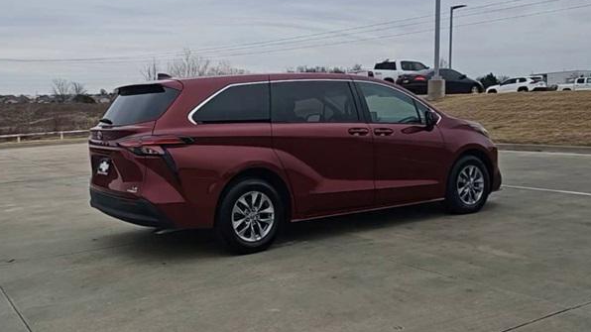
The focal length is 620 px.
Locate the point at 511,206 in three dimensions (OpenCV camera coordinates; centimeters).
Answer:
(284, 54, 815)

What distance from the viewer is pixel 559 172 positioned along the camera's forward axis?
37.7ft

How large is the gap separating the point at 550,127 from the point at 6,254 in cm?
1646

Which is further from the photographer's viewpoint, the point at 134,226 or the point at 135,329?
the point at 134,226

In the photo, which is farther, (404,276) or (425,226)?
(425,226)

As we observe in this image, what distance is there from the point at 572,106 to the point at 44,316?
66.2 feet

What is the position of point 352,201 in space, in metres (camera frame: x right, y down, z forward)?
(0.62, 0.39, 6.78)

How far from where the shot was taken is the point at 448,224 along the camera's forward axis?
7149 mm

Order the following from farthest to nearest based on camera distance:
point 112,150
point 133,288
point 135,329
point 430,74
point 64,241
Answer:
point 430,74 > point 64,241 > point 112,150 > point 133,288 > point 135,329

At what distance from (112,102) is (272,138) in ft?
6.58

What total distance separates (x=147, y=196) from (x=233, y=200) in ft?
2.64

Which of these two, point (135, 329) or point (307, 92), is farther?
point (307, 92)

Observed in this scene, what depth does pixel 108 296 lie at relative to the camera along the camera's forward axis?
485 cm

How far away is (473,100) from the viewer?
2587cm

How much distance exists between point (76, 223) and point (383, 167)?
409cm

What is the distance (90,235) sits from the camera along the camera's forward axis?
24.0 feet

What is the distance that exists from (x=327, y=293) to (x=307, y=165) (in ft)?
6.47

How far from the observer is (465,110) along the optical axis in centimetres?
2418

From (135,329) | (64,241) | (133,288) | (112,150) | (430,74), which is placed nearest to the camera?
(135,329)

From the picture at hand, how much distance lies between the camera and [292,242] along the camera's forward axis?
6.52 meters

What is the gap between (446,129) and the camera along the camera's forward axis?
7.60 metres

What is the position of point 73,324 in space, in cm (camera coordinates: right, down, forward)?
(-153, 110, 427)

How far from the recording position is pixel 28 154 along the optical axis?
969 inches
